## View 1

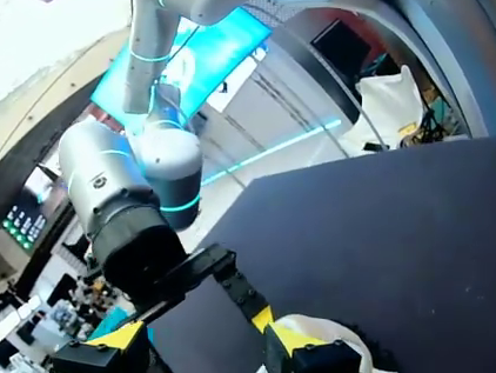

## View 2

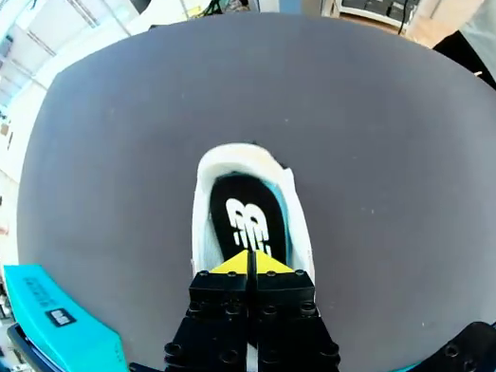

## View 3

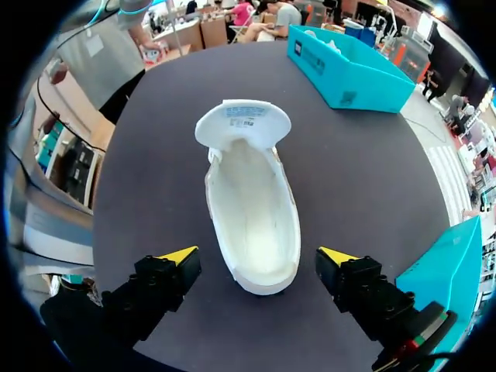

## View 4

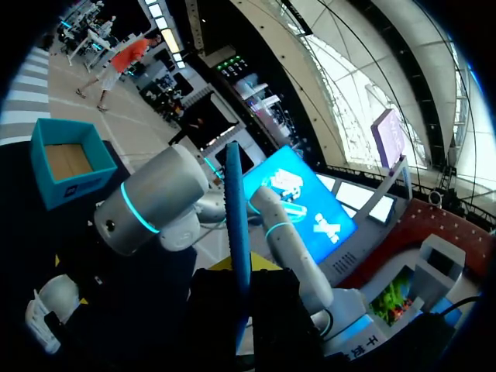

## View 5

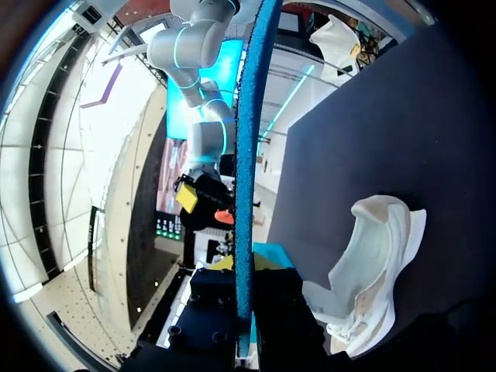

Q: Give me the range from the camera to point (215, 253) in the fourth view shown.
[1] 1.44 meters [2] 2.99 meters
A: 2
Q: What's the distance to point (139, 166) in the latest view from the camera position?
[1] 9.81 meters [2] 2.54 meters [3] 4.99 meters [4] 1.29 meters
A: 3
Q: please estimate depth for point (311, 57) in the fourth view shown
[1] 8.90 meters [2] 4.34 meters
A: 2
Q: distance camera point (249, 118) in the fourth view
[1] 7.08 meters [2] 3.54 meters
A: 1
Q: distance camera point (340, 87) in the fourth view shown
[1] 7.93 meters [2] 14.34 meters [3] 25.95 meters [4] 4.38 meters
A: 4
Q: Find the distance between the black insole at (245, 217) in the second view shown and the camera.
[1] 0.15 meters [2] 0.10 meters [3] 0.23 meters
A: 1
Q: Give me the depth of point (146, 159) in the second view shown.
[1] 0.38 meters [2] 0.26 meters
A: 2
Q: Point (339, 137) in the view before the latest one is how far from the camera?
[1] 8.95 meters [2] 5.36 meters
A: 2
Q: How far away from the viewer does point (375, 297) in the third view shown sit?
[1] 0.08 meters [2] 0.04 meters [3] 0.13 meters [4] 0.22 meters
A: 2
